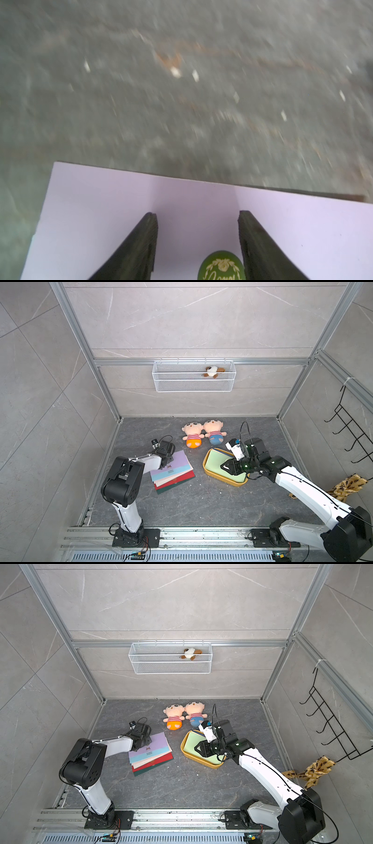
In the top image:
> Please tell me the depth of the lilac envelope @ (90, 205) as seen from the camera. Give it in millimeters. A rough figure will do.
95 millimetres.
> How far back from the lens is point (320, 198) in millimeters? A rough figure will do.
105 millimetres.
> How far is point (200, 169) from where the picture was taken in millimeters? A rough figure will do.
102 millimetres.
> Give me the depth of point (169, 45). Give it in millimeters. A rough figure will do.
108 millimetres.
